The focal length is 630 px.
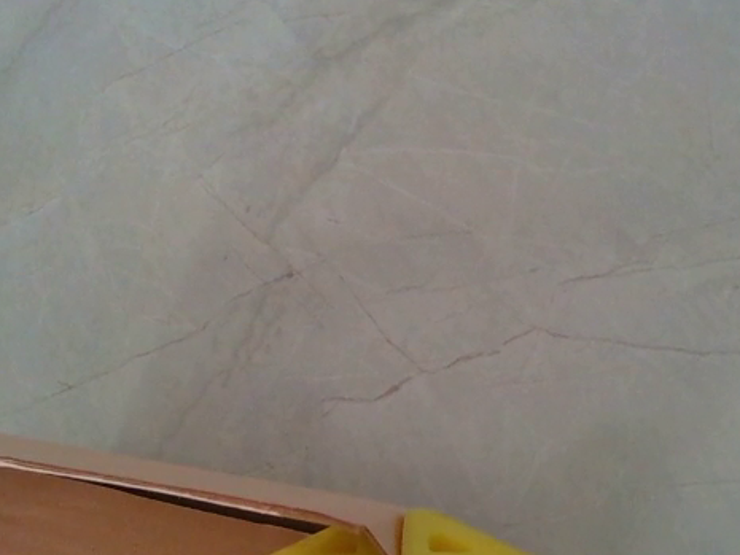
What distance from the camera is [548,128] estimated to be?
19.5cm

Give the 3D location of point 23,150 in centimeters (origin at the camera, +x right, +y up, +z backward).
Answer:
(-15.0, 5.5, -27.6)

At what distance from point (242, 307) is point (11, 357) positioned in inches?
4.08

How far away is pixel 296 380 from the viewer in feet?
0.659

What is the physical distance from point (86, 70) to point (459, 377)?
0.211 meters

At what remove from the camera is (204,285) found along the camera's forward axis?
0.224 m

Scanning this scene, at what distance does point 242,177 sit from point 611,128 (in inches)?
4.99

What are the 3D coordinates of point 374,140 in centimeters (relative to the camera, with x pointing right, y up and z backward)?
(0.2, 4.6, -21.6)

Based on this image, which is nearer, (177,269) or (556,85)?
(556,85)

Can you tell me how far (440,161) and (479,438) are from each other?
89 mm

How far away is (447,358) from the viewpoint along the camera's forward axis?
7.31 inches

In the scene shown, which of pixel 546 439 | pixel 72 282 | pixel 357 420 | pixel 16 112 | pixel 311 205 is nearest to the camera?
pixel 546 439

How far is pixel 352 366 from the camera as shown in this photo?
195mm

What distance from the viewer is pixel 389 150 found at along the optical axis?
8.38 inches

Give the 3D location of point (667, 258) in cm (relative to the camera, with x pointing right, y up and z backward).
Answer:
(8.3, 0.5, -17.2)

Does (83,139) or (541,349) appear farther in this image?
(83,139)

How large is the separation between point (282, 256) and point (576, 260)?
3.80 inches

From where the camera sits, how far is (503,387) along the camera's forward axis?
0.178 m

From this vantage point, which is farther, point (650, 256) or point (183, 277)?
point (183, 277)

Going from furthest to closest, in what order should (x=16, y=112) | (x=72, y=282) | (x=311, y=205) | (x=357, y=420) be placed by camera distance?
(x=16, y=112) > (x=72, y=282) > (x=311, y=205) > (x=357, y=420)

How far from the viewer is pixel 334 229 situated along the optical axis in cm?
21.1

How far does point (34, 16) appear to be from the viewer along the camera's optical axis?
299 millimetres

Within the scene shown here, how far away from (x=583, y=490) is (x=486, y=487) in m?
0.026
